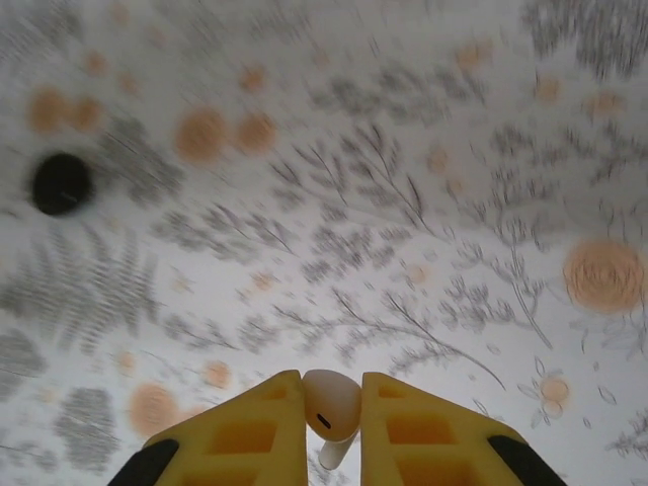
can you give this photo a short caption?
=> gripper holding an earbud over a botanical print
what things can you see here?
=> gripper fingers, a white earbud, a dark round object, a plant-patterned surface
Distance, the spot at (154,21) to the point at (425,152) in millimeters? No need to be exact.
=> 225
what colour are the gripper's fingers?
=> they're mostly yellow.
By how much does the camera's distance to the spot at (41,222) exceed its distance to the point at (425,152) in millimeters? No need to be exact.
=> 77
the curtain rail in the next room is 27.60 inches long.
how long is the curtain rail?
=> 27.60 inches
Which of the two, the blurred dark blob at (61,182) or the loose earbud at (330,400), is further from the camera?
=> blurred dark blob
